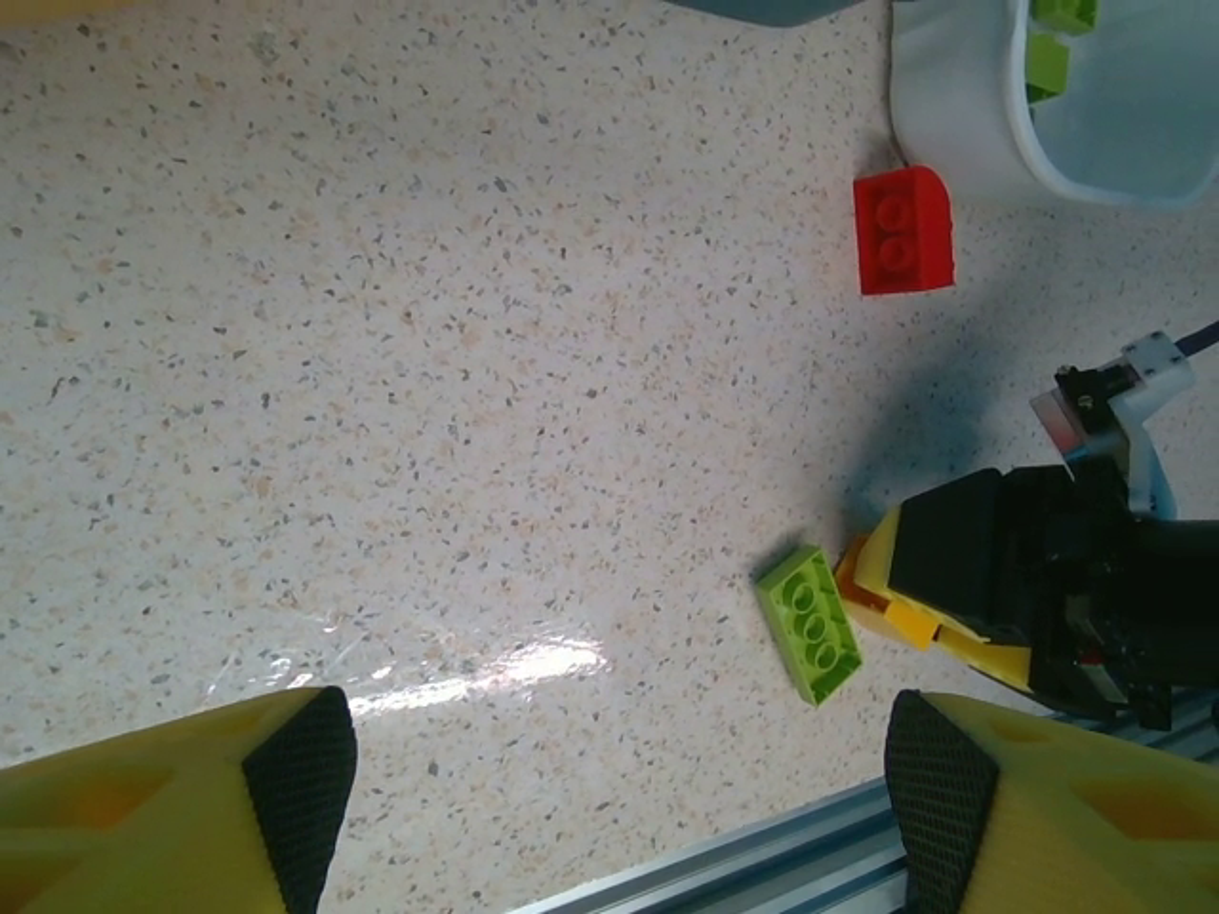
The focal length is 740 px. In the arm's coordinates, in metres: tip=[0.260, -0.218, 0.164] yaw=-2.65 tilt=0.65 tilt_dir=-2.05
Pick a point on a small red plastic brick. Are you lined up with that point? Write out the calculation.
Small red plastic brick: at (903, 210)
Spot straight below the gripper: (353, 515)
Error right in the picture: about 0.207 m
Error up in the picture: about 0.106 m
Picture right, in the arm's axes = (cos(yaw), sin(yaw)) = (cos(-2.65), sin(-2.65)) = (-0.882, -0.472)
Picture up, in the arm's axes = (-sin(yaw), cos(yaw)) = (0.472, -0.882)
Move = error right * picture right + error up * picture up = 0.207 * (-0.882, -0.472) + 0.106 * (0.472, -0.882) = (-0.133, -0.191) m
Goal = tip + move = (0.260, -0.218) + (-0.133, -0.191) = (0.127, -0.409) m
Length of the move = sqrt((-0.133)^2 + (-0.191)^2) = 0.233 m
Lined up (within 0.02 m)? 0.233 >= 0.02, so no
